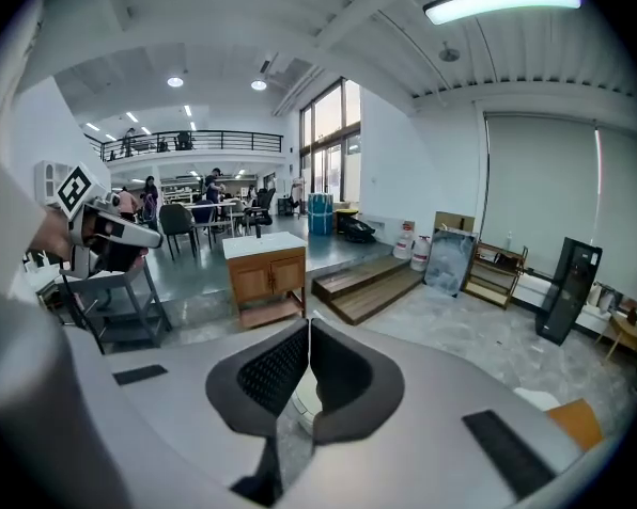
Prompt: The point at x=266, y=152 — depth (metres)? Use a full sentence.
Response: In this image, the depth of the point at x=266, y=152 is roughly 5.97 metres.

Prompt: the depth at the point at x=213, y=126 (metres)? Use a full sentence.
Response: From the look of it, the point at x=213, y=126 is 4.58 metres from the camera.

Prompt: I need to know: is the point at x=417, y=335 nearer the camera than the point at x=430, y=152 is? True or false?
Response: true

Prompt: the depth at the point at x=224, y=226 (metres)? Use a full sentence.
Response: Along the camera's viewing axis, the point at x=224, y=226 is 3.73 metres out.

Prompt: What's the straight distance from the point at x=431, y=243 over to the point at x=430, y=152 (metres)? Use a full sentence.
Response: The Euclidean distance from the point at x=431, y=243 to the point at x=430, y=152 measures 1.48 metres.

Prompt: Where along the depth axis is the point at x=437, y=306, counting from the camera (metres)? Use a full sentence.
Response: The point at x=437, y=306 is at a depth of 1.62 metres.

